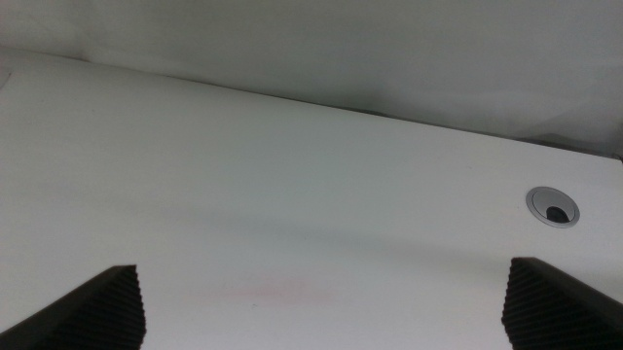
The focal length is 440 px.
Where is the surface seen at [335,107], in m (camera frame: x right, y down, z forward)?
(0.041, -0.094, 0.591)

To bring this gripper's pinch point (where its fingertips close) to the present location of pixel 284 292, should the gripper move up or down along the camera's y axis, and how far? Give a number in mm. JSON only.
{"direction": "down", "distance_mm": 69}

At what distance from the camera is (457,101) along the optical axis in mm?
555

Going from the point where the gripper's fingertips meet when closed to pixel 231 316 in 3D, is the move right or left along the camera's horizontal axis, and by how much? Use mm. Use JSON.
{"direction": "left", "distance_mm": 69}

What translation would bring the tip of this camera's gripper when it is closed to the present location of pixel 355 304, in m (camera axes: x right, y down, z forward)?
(0.037, 0.079, 0.263)

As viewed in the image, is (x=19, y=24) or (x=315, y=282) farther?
(x=19, y=24)

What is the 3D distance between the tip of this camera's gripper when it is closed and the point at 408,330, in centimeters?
28.0

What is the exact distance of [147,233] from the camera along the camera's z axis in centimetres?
41.3

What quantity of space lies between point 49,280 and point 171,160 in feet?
0.543

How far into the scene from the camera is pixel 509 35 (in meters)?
0.484

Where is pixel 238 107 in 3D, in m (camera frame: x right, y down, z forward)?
(-0.083, -0.087, 0.547)

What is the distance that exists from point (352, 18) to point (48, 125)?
1.182ft

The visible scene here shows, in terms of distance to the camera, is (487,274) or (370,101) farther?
(370,101)

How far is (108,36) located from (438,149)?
42.7 centimetres

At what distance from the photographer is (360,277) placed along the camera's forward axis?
0.400 m

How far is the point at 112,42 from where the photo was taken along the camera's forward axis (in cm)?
55.5

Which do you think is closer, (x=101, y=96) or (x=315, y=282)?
(x=315, y=282)

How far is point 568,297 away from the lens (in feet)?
0.303

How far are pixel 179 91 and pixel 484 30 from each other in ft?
1.201

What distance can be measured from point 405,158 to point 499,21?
176mm

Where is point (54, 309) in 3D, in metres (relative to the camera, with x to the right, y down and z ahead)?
(-0.052, 0.027, 0.092)

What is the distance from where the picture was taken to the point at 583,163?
52.4cm

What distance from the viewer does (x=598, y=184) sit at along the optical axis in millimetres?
503

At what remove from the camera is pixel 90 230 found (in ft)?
1.337

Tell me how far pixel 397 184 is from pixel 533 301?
37.8 cm
